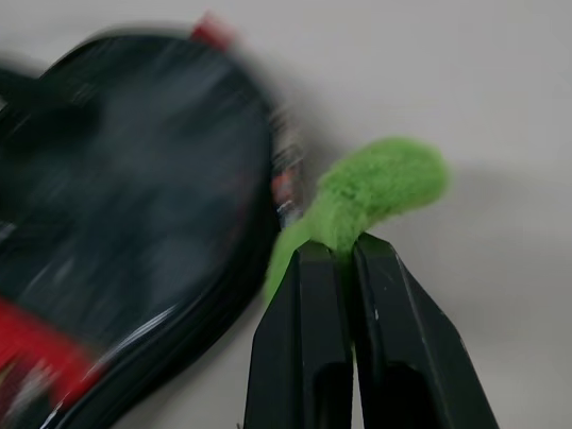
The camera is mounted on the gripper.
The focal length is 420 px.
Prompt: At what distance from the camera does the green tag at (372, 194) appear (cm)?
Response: roughly 9.4 centimeters

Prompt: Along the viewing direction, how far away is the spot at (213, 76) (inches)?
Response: roughly 7.3 inches

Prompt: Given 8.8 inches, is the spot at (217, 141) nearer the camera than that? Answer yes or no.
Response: yes

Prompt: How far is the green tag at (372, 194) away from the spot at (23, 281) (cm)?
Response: roughly 14.6 centimeters

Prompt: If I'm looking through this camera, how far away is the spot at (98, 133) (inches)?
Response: roughly 7.5 inches

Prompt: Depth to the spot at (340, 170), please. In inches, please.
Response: roughly 4.0 inches

